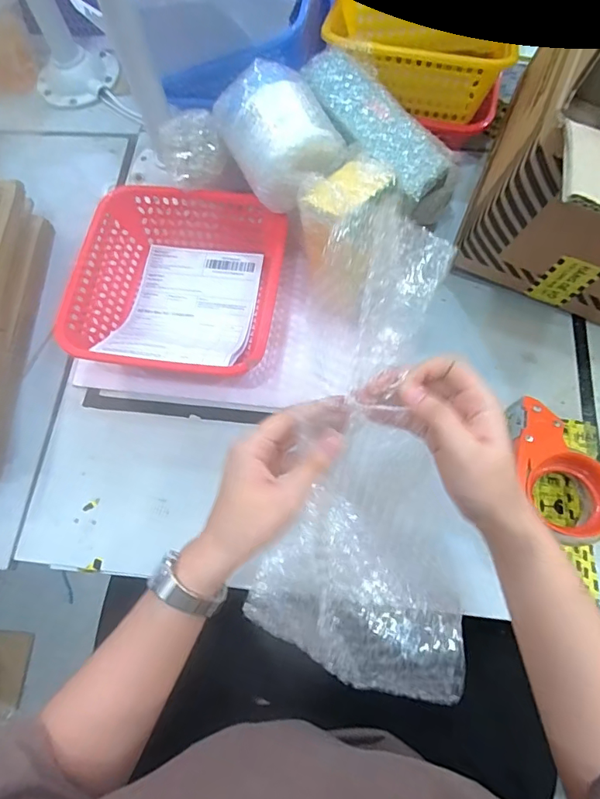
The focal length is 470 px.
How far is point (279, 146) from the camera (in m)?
0.44
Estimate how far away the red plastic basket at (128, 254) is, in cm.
54.5
